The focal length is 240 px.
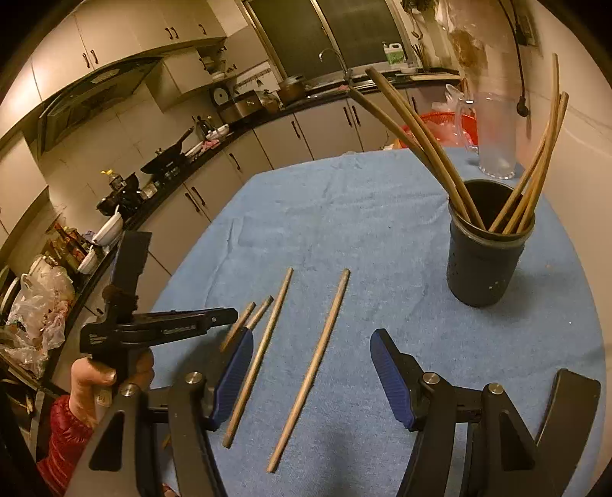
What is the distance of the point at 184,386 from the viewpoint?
2.62 inches

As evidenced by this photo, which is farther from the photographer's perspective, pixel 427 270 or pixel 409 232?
pixel 409 232

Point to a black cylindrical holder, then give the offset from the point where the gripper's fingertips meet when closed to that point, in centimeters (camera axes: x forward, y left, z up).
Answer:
(483, 259), offset (1.6, -13.4, 4.4)

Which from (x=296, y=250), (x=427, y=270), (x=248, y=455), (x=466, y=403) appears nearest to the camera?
(x=466, y=403)

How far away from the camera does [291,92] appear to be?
1.431 meters

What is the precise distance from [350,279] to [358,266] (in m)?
0.021

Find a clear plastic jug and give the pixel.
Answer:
[495,134]

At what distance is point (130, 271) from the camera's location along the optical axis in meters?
0.153

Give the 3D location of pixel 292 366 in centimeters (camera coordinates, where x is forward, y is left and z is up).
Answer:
(22.5, 1.6, -9.8)

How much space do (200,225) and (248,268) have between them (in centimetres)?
97.4

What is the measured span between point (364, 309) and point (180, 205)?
1.128 metres

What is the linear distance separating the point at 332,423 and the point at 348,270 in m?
0.172

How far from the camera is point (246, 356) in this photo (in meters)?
0.098

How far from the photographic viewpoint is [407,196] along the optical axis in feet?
1.114

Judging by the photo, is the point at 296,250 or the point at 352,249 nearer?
the point at 352,249

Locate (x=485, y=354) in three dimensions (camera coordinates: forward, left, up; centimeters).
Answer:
(15.8, -15.9, -7.6)

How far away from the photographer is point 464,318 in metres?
0.189

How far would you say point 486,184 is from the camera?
16.0cm

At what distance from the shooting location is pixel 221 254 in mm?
415
